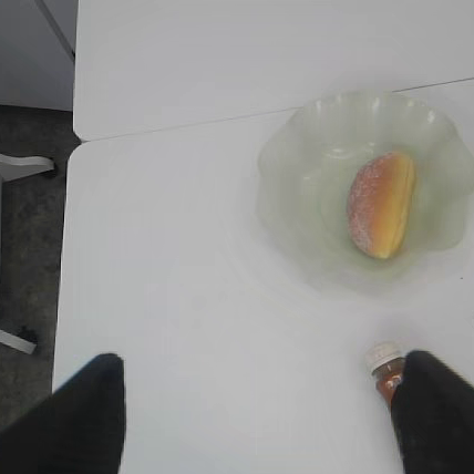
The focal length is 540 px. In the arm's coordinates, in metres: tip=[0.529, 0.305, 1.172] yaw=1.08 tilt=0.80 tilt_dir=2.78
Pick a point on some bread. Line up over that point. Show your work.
Bread: pixel (384, 185)
Where the gripper would land: (316, 472)
Error right in the image ~ 0.080 m
Error up in the image ~ 0.256 m
Image right, in the arm's axes = (cos(yaw), sin(yaw)) = (cos(1.08), sin(1.08)) = (0.471, 0.882)
Image up, in the arm's axes = (-sin(yaw), cos(yaw)) = (-0.882, 0.471)
Move = error right * image right + error up * image up = 0.080 * (0.471, 0.882) + 0.256 * (-0.882, 0.471) = (-0.188, 0.191) m
Target = tip + move = (0.529, 0.305) + (-0.188, 0.191) = (0.341, 0.496) m
Length of the move = sqrt((-0.188)**2 + 0.191**2) = 0.268 m
Lined up before the move (within 0.02 m)? 0.268 >= 0.02, so no
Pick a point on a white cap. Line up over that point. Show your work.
White cap: pixel (387, 351)
Where the gripper would land: (316, 472)
Error right in the image ~ 0.069 m
Error up in the image ~ 0.098 m
Image right, in the arm's axes = (cos(yaw), sin(yaw)) = (cos(1.08), sin(1.08)) = (0.471, 0.882)
Image up, in the arm's axes = (-sin(yaw), cos(yaw)) = (-0.882, 0.471)
Move = error right * image right + error up * image up = 0.069 * (0.471, 0.882) + 0.098 * (-0.882, 0.471) = (-0.054, 0.107) m
Target = tip + move = (0.529, 0.305) + (-0.054, 0.107) = (0.475, 0.412) m
Length of the move = sqrt((-0.054)**2 + 0.107**2) = 0.120 m
Lined up before the move (within 0.02 m)? 0.120 >= 0.02, so no
